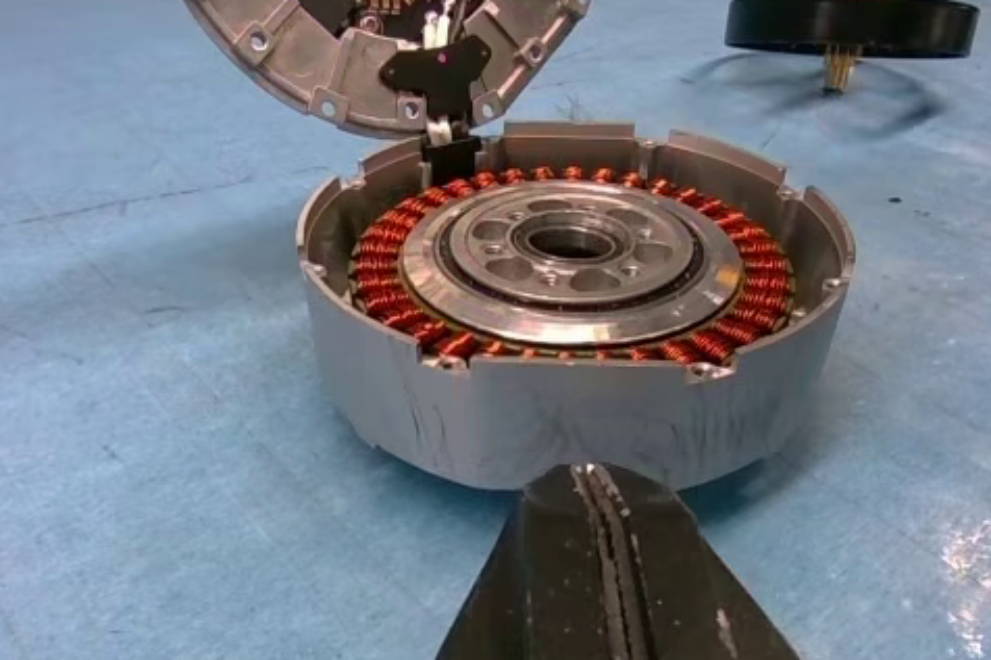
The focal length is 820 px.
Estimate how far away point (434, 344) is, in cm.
12.8
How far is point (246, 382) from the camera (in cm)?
15.9
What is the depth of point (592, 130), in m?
0.177
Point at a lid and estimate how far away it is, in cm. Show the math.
Position in the image: (309, 1)
Edge pixels: (205, 28), (571, 28)
Apparent size = 571 - 205 = 366 px
Physical size ≈ 7.8 cm
Distance = focal length * physical size / apparent size = 820 * 7.8 / 366 = 17.5 cm
